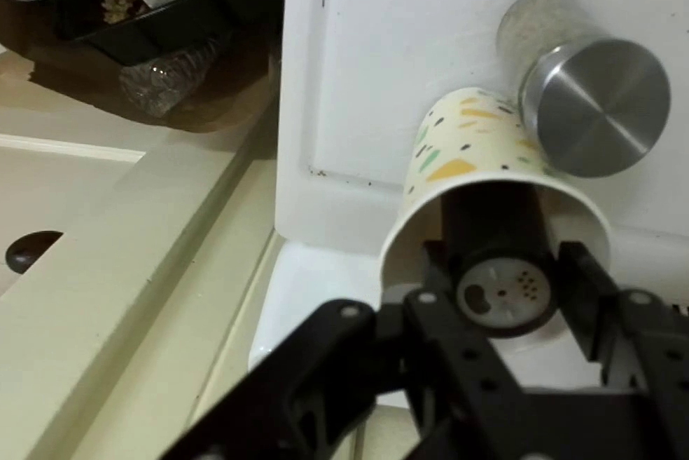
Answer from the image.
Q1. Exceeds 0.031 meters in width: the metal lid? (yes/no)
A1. yes

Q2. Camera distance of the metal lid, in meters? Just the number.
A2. 0.160

